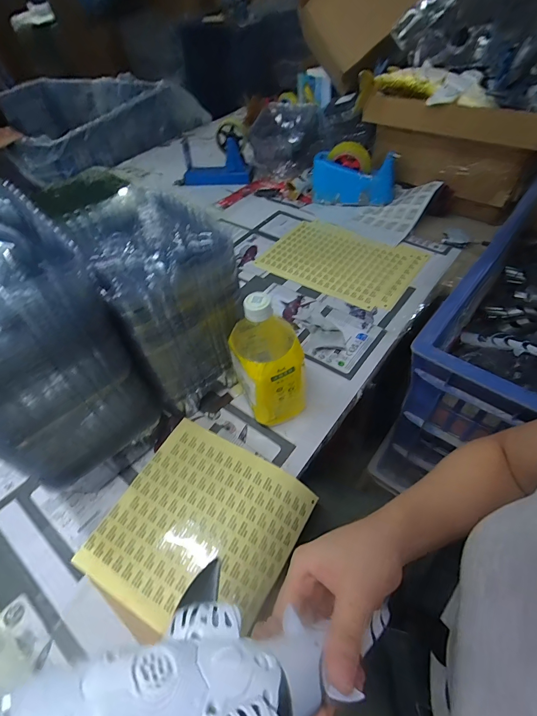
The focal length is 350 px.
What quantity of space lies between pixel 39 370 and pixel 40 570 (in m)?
0.26

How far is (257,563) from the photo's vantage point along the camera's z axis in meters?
0.41

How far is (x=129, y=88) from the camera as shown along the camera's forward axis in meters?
1.39

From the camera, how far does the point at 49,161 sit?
3.489ft

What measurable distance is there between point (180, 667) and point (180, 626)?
3.1 cm

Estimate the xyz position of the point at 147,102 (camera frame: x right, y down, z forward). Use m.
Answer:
(-0.430, -0.906, 1.227)

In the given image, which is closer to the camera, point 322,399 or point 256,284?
point 322,399

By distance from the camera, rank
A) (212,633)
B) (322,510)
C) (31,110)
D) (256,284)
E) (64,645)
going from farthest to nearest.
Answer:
(31,110) → (256,284) → (322,510) → (64,645) → (212,633)

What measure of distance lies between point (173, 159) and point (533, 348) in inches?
42.94

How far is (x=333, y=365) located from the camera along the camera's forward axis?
0.57 m

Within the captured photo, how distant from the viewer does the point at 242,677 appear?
17.3 cm

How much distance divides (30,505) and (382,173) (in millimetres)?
961

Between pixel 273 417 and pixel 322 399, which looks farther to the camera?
pixel 322 399

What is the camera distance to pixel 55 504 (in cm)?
45.3

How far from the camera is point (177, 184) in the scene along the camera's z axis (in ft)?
3.23

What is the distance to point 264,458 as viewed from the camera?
0.47 meters

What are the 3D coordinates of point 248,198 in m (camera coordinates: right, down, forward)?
(-0.054, -0.424, 0.920)

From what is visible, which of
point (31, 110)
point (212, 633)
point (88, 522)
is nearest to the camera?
point (212, 633)

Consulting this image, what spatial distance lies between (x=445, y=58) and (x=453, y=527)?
91.7cm

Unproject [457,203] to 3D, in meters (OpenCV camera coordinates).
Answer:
(0.441, -0.361, 0.807)

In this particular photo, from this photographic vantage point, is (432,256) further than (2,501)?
Yes

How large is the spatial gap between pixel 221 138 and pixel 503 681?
1.11 m

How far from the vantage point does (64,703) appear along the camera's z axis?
14.0 cm
